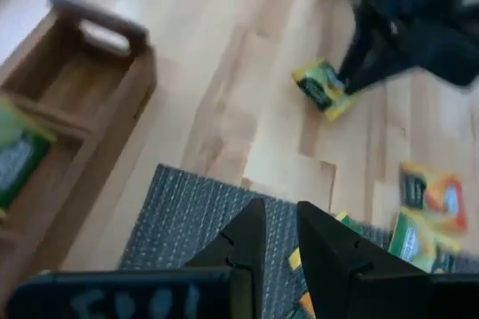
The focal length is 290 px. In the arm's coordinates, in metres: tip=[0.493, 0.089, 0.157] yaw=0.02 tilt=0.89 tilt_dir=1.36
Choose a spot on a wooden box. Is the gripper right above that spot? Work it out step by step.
Wooden box: pixel (57, 116)
Going straight down, the gripper lands at: (225, 268)
Gap right in the image ≈ -0.134 m
Gap up in the image ≈ 0.093 m
Image right, in the arm's axes = (cos(yaw), sin(yaw)) = (cos(0.02), sin(0.02)) = (1.000, 0.020)
Image up, in the arm's axes = (-sin(yaw), cos(yaw)) = (-0.020, 1.000)
Move = gap right · image right + gap up · image up = -0.134 · (1.000, 0.020) + 0.093 · (-0.020, 1.000) = (-0.136, 0.090) m
Goal = tip + move = (0.493, 0.089) + (-0.136, 0.090) = (0.357, 0.179) m
Length of the move = √((-0.136)² + 0.090²) = 0.163 m
Lined up (within 0.02 m)? 0.163 ≥ 0.02, so no
